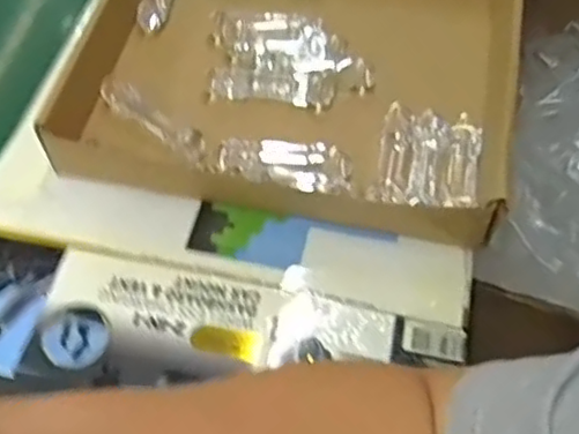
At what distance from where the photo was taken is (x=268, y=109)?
556mm

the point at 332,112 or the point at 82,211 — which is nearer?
the point at 82,211

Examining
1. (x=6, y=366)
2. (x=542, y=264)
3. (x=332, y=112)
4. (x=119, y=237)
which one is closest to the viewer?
(x=6, y=366)

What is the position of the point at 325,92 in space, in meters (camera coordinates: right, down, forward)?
(0.026, -0.093, 0.551)

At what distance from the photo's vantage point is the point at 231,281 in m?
0.477

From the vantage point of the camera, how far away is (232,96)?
0.556 meters

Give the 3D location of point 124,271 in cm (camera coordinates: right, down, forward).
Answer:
(-10.8, 3.5, 48.2)

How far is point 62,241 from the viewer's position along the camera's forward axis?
0.490m

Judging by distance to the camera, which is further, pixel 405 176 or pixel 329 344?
pixel 405 176

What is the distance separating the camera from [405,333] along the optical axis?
460 mm

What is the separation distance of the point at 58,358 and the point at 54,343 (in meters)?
0.010

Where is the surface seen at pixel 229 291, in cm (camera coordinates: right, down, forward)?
(-3.9, 4.7, 47.4)

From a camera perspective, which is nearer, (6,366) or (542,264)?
(6,366)

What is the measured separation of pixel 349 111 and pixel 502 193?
150 millimetres

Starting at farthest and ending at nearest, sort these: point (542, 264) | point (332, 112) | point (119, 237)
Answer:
1. point (542, 264)
2. point (332, 112)
3. point (119, 237)

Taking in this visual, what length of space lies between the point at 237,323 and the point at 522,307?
24.4 centimetres

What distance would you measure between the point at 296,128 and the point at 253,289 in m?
0.139

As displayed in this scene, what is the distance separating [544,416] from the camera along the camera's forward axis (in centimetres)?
29.1

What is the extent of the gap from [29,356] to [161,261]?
0.099 m

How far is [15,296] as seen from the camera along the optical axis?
18.60 inches

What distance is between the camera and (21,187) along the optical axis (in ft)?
1.646

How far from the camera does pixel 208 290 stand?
0.475 m

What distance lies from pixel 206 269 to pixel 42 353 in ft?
0.368
